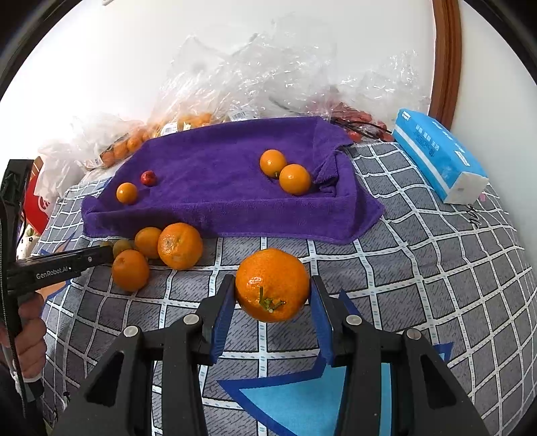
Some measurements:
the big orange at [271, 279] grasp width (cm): 3.8
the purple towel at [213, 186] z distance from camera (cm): 24.6
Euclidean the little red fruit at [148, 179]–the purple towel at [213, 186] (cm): 11.0
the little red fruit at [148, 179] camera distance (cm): 25.6
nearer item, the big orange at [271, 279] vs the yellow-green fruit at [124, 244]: big orange
